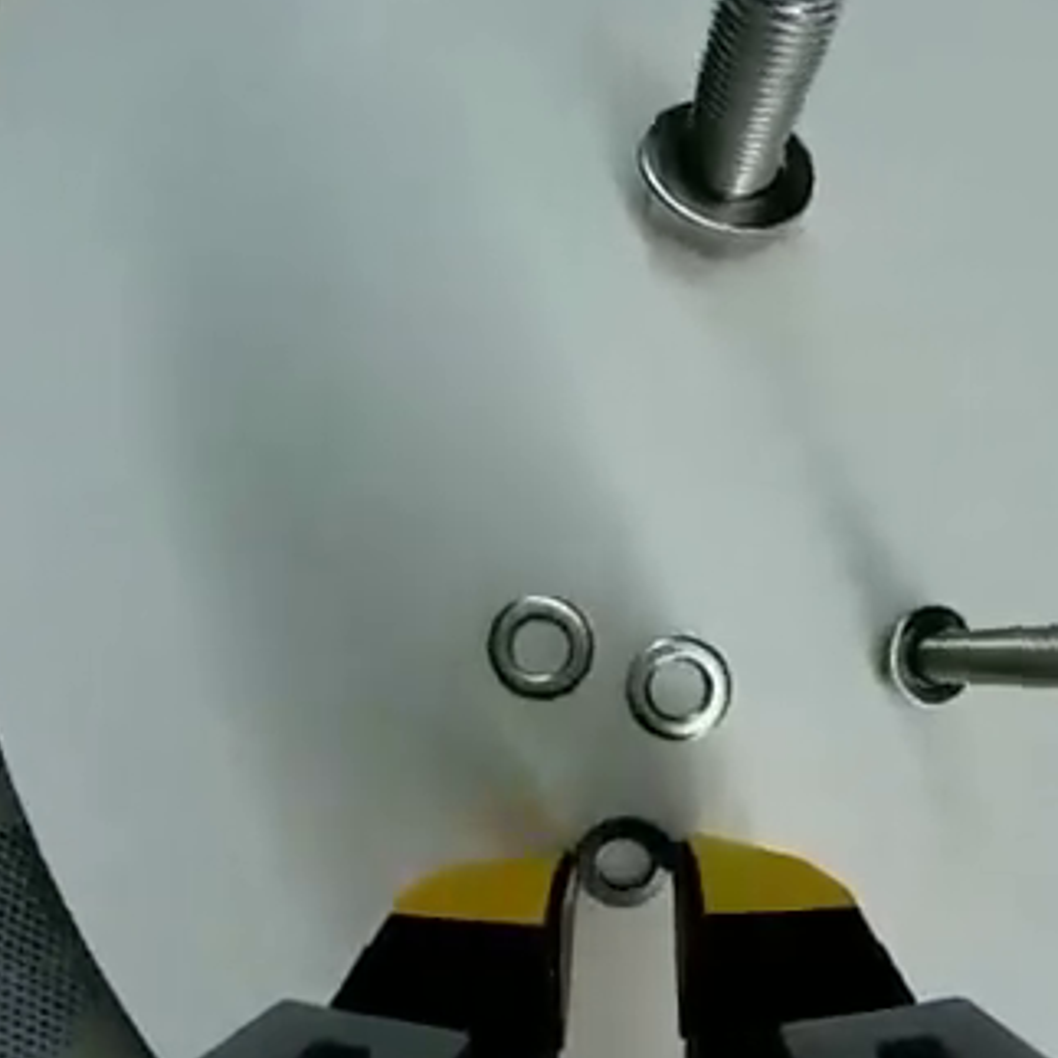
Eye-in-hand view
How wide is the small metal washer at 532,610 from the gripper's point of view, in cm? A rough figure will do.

Around 2 cm across.

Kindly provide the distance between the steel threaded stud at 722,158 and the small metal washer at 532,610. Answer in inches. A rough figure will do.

Looks like 4 in.

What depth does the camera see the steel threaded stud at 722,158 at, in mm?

Its depth is about 115 mm.

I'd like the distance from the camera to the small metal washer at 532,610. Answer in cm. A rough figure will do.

13 cm from the camera.

